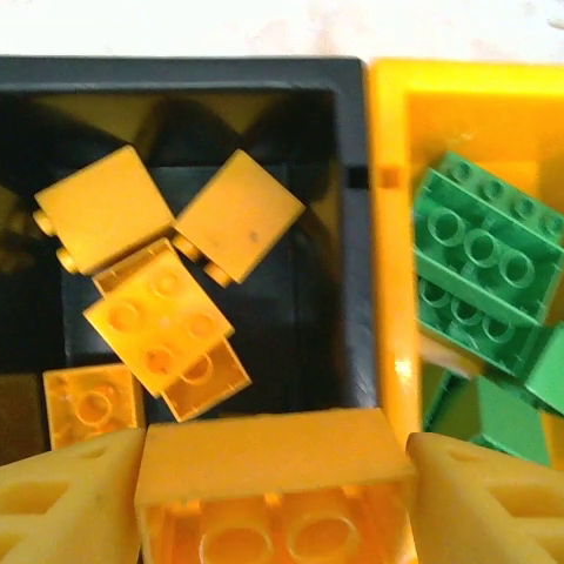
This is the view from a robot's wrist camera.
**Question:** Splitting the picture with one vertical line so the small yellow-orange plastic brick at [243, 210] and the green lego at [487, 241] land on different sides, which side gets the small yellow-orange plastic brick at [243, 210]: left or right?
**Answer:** Left

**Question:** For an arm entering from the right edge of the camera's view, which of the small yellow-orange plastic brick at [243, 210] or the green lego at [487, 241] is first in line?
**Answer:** The green lego

